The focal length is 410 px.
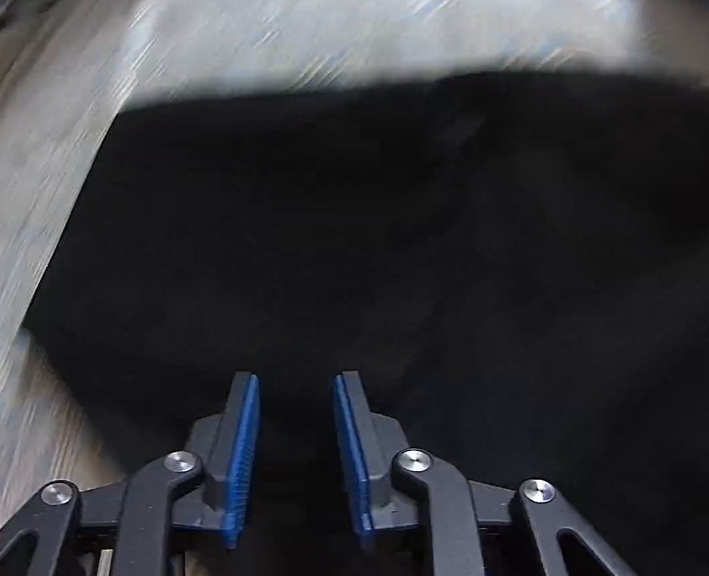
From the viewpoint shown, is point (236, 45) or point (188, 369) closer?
point (188, 369)

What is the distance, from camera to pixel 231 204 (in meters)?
0.192

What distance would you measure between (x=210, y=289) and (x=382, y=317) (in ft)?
0.266

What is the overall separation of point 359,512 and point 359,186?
135mm

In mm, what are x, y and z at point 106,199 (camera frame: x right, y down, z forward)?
(-158, -57, 226)

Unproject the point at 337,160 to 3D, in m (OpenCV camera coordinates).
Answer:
(-0.007, -0.058, 0.182)

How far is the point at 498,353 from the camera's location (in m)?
0.138

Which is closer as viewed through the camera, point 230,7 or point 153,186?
point 153,186

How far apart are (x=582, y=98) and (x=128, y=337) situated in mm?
248

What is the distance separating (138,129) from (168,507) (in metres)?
0.259

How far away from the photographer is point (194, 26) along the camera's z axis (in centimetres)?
29.4

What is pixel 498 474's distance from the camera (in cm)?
12.6

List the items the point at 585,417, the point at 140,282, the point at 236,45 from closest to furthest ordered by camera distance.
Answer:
the point at 585,417
the point at 140,282
the point at 236,45

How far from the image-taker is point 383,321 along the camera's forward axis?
154 mm

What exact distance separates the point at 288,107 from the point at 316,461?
0.173 meters

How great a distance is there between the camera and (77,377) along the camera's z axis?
192 millimetres

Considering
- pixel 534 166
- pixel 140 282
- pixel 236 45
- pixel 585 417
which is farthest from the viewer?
pixel 236 45

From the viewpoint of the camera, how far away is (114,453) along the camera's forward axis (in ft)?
0.567

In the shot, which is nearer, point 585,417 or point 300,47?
point 585,417

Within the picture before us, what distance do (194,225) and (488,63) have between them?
171mm

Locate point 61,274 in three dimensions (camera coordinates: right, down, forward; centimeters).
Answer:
(-19.1, -0.8, 22.0)

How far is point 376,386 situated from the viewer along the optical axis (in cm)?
14.7

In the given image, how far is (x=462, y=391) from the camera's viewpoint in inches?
5.43
